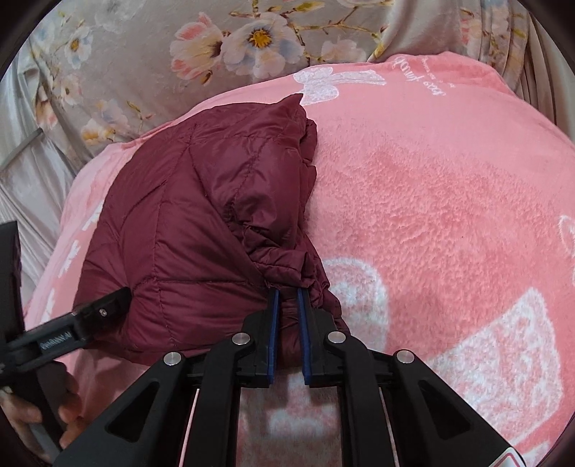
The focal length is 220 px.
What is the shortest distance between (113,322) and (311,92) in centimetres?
46.6

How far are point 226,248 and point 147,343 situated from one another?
0.272ft

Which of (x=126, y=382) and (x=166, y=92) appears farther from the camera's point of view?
(x=166, y=92)

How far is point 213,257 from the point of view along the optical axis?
0.114m

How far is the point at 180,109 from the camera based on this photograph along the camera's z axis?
1.879ft

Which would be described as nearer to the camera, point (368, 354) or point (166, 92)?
point (368, 354)

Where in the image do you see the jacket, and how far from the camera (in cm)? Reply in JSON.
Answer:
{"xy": [187, 223], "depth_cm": 11.7}

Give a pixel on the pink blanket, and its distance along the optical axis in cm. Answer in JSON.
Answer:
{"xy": [431, 201], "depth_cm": 13.2}

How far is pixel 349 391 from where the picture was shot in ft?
0.170

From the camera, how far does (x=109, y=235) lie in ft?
0.508

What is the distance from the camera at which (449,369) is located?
0.230 feet

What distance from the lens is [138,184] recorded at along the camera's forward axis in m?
0.157

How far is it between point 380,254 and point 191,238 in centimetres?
10.7

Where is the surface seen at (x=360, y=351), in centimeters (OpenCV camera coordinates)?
(2.5, 3.8, 6.7)

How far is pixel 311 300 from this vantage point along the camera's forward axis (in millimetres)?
104

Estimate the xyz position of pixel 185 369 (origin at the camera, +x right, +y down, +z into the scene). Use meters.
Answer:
(-0.036, 0.044, 0.062)

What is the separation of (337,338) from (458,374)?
2.65 inches

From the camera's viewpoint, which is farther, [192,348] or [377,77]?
[377,77]

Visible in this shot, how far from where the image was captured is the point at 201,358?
0.232 ft
